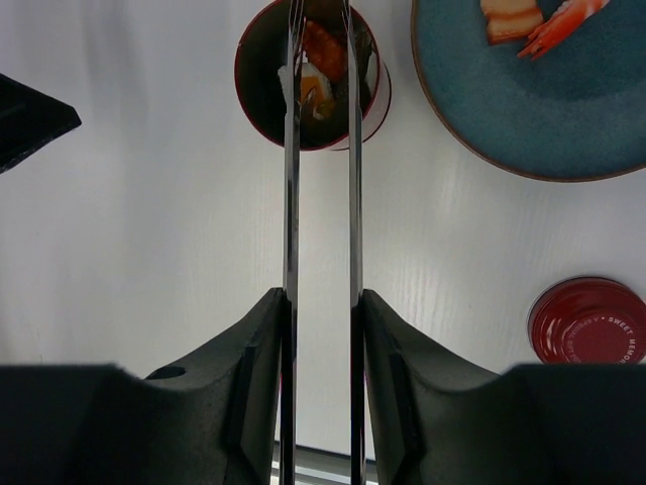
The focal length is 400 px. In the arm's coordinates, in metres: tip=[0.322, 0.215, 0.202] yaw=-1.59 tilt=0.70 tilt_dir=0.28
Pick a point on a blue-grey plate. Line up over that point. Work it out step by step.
Blue-grey plate: at (561, 115)
Going straight down, the gripper lands at: (379, 224)
Offset right in the image ~ 0.126 m
Offset up in the image ~ 0.081 m
Image right, in the arm's axes = (cos(yaw), sin(yaw)) = (cos(-1.59), sin(-1.59)) = (-0.019, -1.000)
Image up, in the arm's axes = (-sin(yaw), cos(yaw)) = (1.000, -0.019)
Move = offset right * image right + offset up * image up = 0.126 * (-0.019, -1.000) + 0.081 * (1.000, -0.019) = (0.079, -0.128) m
Goal = tip + move = (0.322, 0.215) + (0.079, -0.128) = (0.401, 0.087) m
Length of the move = sqrt(0.079**2 + (-0.128)**2) = 0.150 m
Lined up to begin with (within 0.02 m)? 0.150 >= 0.02, so no
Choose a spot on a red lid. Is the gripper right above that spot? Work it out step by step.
Red lid: at (588, 320)
Going straight down, the gripper lands at: (379, 224)
Offset right in the image ~ 0.157 m
Offset up in the image ~ -0.063 m
Image right, in the arm's axes = (cos(yaw), sin(yaw)) = (cos(-1.59), sin(-1.59)) = (-0.019, -1.000)
Image up, in the arm's axes = (-sin(yaw), cos(yaw)) = (1.000, -0.019)
Move = offset right * image right + offset up * image up = 0.157 * (-0.019, -1.000) + (-0.063) * (1.000, -0.019) = (-0.066, -0.156) m
Goal = tip + move = (0.322, 0.215) + (-0.066, -0.156) = (0.256, 0.059) m
Length of the move = sqrt((-0.066)**2 + (-0.156)**2) = 0.169 m
Lined up (within 0.02 m)? 0.169 >= 0.02, so no
